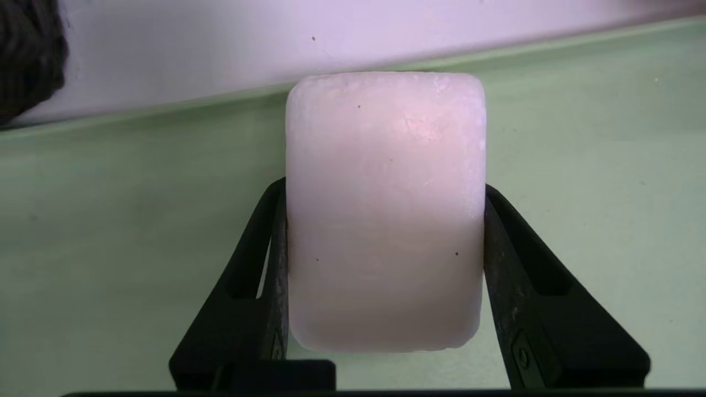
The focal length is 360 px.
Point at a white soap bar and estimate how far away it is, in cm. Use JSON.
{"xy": [386, 209], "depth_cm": 11.3}
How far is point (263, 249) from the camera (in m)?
0.10
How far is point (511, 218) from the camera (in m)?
0.11
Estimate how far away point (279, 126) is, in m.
0.14
